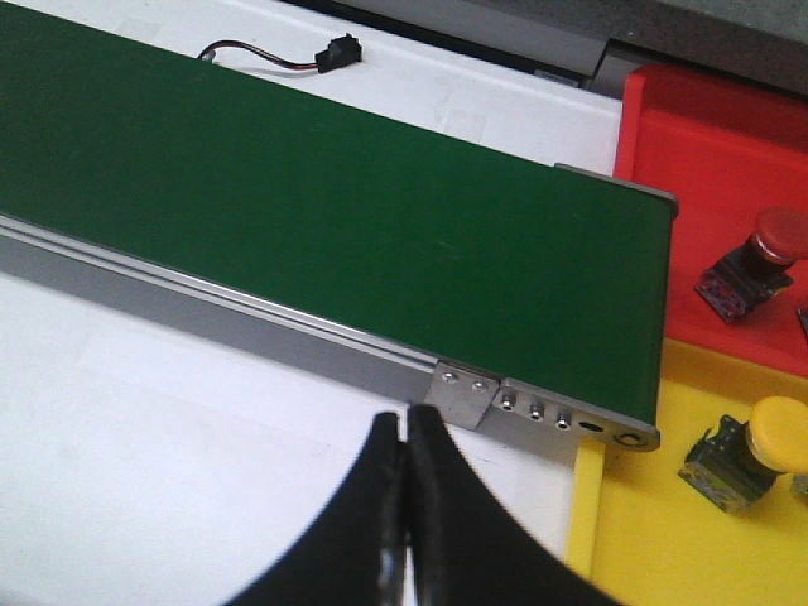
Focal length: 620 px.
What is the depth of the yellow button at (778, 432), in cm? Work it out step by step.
Physical size ≈ 3.6 cm
Opposite edges: (778, 397), (778, 470)
Size in pixels = 470 - 397 = 73 px
Distance from the camera = focal length × physical size / size in pixels = 620 × 3.6 / 73 = 30.6 cm
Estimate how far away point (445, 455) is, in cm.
9.2
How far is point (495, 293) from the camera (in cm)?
33.3
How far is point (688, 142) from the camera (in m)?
0.508
